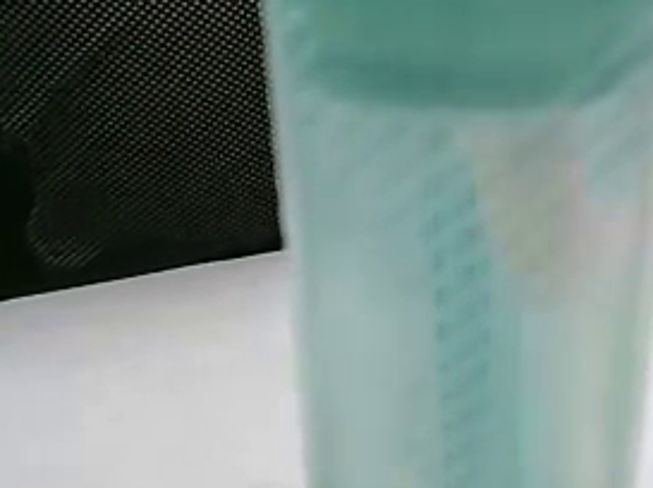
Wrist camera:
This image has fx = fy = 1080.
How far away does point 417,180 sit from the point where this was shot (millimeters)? 83 mm
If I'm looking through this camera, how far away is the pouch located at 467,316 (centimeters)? 8.6 cm
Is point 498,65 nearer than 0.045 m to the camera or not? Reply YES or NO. NO
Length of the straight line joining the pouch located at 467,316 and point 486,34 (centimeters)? 2.3 cm
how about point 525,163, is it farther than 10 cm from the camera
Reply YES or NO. NO
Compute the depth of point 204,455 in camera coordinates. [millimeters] 349 mm
